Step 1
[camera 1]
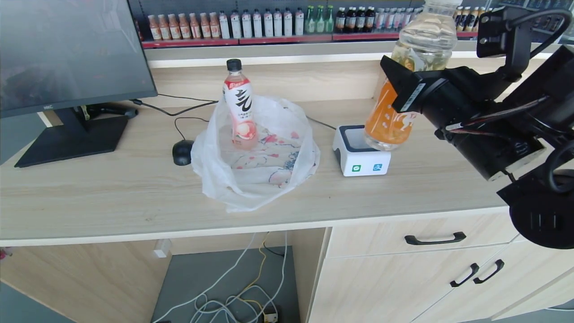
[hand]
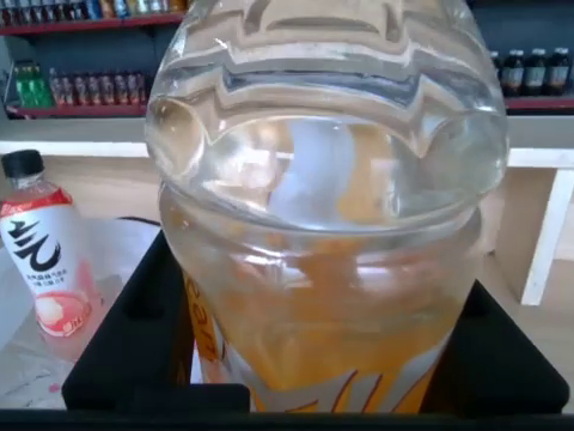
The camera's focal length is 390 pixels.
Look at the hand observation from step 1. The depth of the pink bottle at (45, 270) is 13.4 inches.
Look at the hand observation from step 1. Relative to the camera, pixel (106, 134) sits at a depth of 19.7 inches.
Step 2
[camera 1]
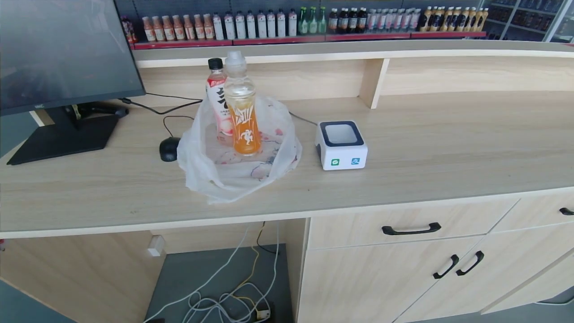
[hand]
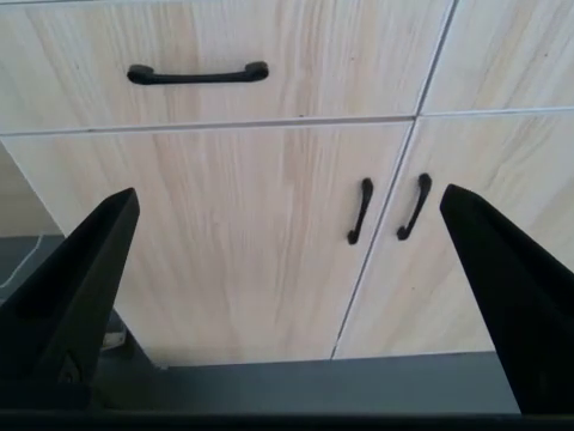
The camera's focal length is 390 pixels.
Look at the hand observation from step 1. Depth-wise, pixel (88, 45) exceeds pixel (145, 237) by 53.7 inches.
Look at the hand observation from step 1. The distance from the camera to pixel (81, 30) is 69.8 inches.
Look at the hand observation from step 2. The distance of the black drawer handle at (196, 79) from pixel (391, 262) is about 18.8 inches.
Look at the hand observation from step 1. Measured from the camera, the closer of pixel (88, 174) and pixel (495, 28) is pixel (88, 174).
